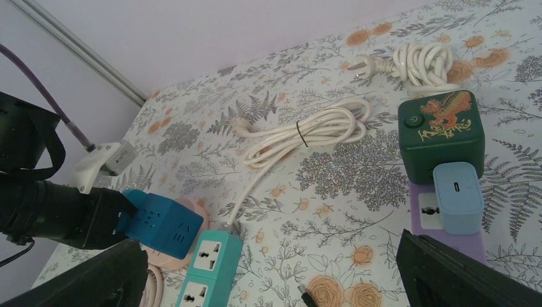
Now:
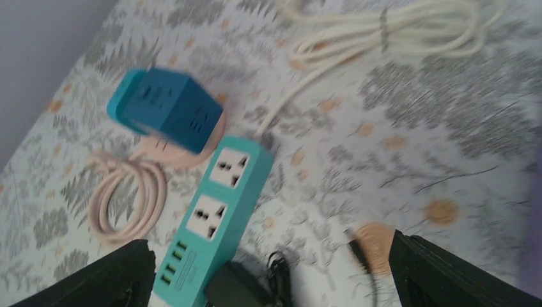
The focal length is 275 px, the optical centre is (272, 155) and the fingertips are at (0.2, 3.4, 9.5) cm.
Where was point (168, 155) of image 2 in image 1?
[162, 259]
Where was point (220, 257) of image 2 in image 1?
out of view
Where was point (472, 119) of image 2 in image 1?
[371, 182]
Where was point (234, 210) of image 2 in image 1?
[213, 288]
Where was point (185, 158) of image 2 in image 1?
[175, 261]
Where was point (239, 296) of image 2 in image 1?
out of view
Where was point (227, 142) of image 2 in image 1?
[204, 236]
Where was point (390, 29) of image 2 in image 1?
[304, 132]
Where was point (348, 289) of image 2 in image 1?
out of view
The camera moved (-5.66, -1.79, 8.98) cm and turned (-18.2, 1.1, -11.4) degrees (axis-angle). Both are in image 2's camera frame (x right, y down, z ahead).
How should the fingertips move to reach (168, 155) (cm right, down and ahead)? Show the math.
In image 1: (162, 259)
Lens distortion: small, but the shift is too small to rely on once the turn is undone
Depth by eye ~ 29.8 cm
Right of the camera = (x - centre x) * depth / focal length = (168 - 272) * 29.8 / 275 = -11.3 cm
Down from the camera = (y - centre y) * depth / focal length = (155 - 155) * 29.8 / 275 = 0.0 cm
Offset = (right, down, depth) - fingertips = (-11.3, 0.0, 29.8) - (0.2, 3.4, 9.5) = (-11.5, -3.4, 20.3) cm
Would closing now pinch that exact spot? no
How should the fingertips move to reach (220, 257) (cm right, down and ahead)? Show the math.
In image 1: out of view, so can't triangulate
Depth by eye ~ 23.9 cm
Right of the camera = (x - centre x) * depth / focal length = (220 - 272) * 23.9 / 275 = -4.5 cm
Down from the camera = (y - centre y) * depth / focal length = (257 - 155) * 23.9 / 275 = 8.9 cm
Offset = (right, down, depth) - fingertips = (-4.5, 8.9, 23.9) - (0.2, 3.4, 9.5) = (-4.7, 5.5, 14.4) cm
Would closing now pinch that exact spot? no
